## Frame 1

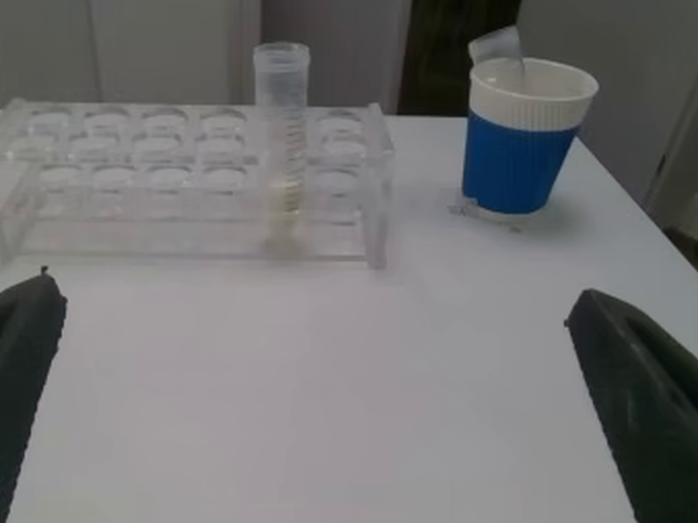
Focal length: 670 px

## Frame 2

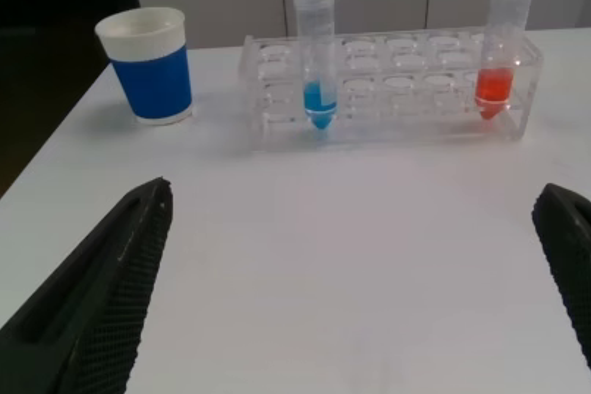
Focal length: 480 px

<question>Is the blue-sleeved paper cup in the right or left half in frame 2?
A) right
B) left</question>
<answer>B</answer>
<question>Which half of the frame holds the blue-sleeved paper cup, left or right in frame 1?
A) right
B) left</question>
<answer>A</answer>
